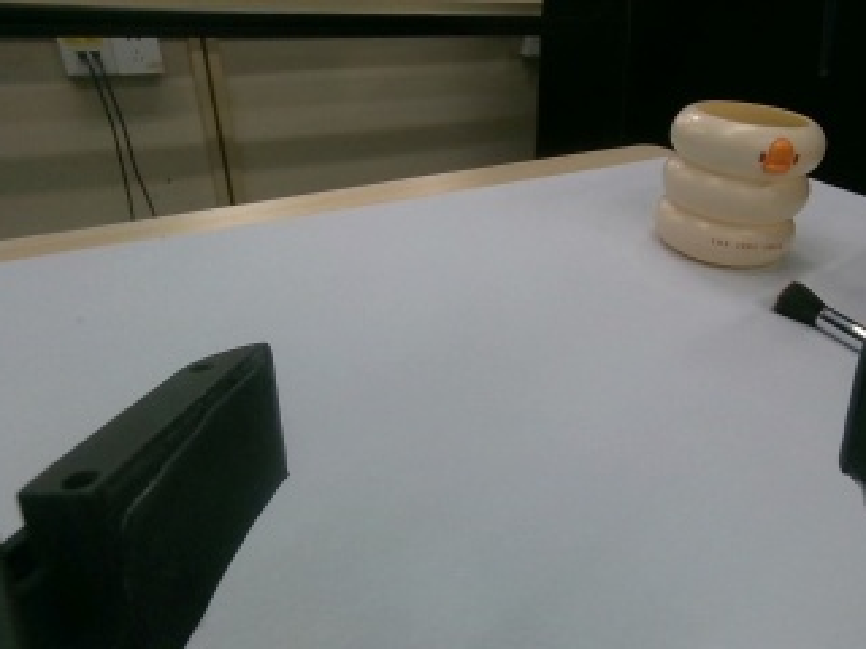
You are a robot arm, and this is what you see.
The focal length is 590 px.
If the cream holder seen at 740,185 were pushed directly toward the centre of the photo, which way would it move in the image, right or left?
Answer:
left
With sorted(objs, key=lambda o: -o.x), would the cream holder seen at 740,185 appear after or before a detection at the image's centre column?
Answer:
before
